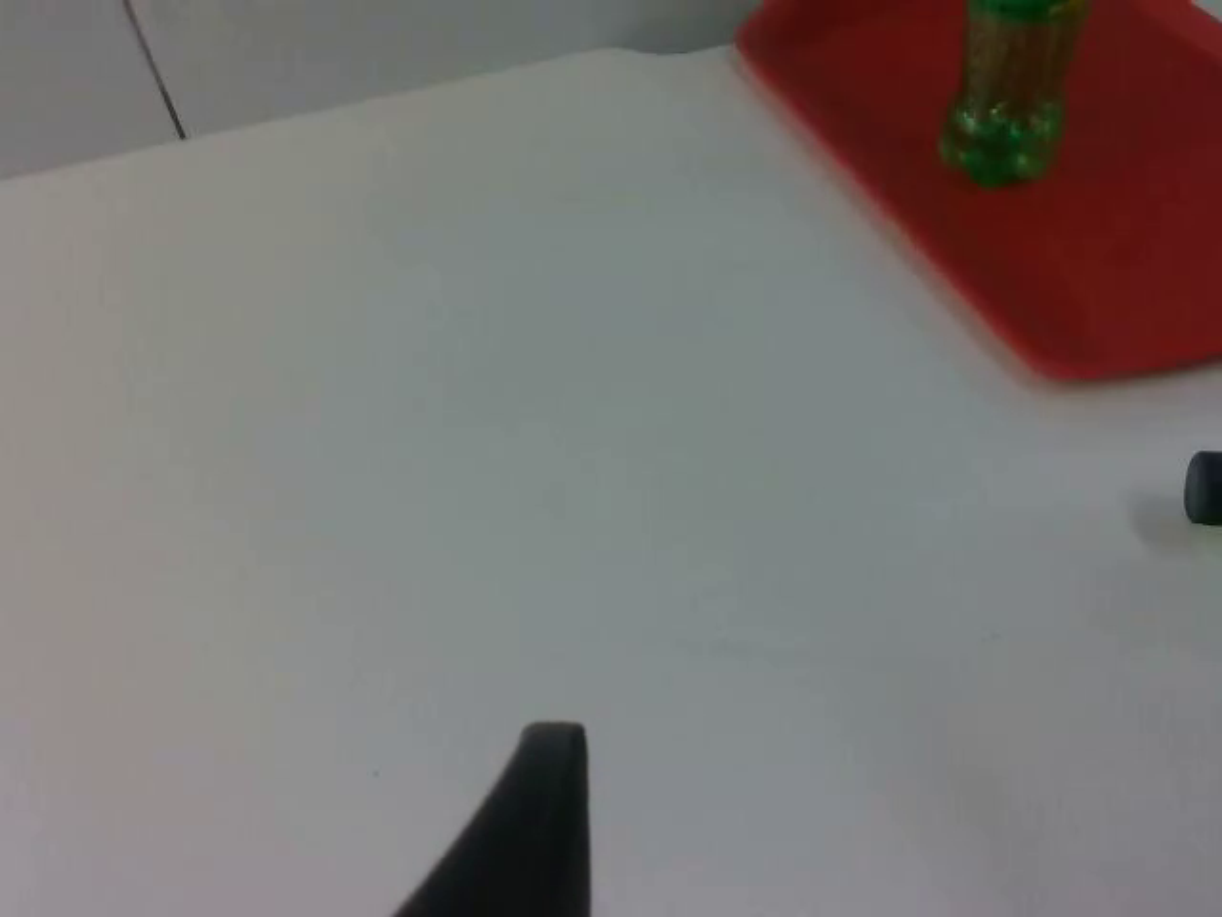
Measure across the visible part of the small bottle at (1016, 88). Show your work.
True size ≈ 4.9 cm
Endpoints: (962, 78), (1060, 97)
Apparent size = sqrt((1060 - 962)^2 + (97 - 78)^2) = 100 px
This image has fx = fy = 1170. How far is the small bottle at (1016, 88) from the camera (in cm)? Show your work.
Depth = focal length * true size / apparent size = 1170 * 4.9 / 100 = 57.3 cm
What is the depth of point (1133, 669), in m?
0.439
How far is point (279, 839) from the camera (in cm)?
42.2
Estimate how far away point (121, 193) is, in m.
0.691
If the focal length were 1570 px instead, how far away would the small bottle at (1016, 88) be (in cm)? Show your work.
Depth = focal length * true size / apparent size = 1570 * 4.9 / 100 = 76.9 cm
